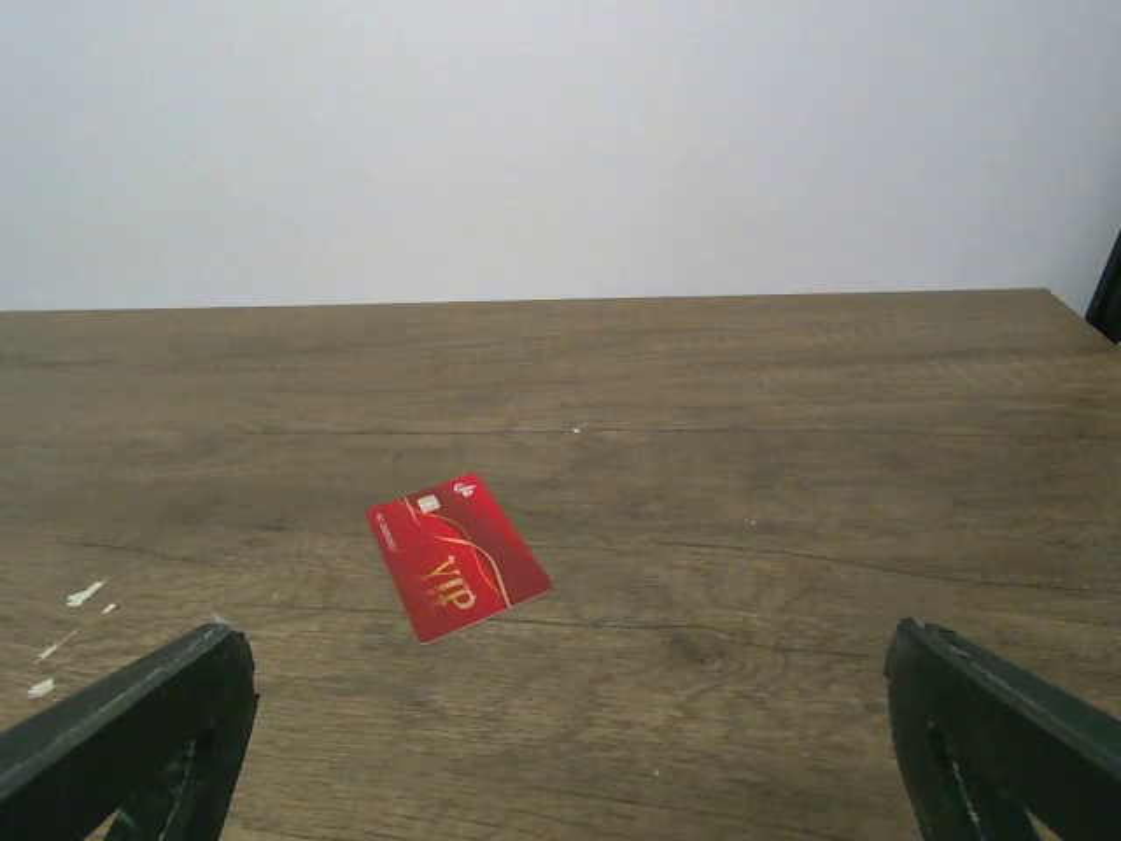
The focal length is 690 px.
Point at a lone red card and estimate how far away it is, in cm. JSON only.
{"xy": [456, 558], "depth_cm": 28.0}
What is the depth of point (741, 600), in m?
0.252
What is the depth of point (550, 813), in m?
0.193
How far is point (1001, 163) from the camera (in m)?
0.419
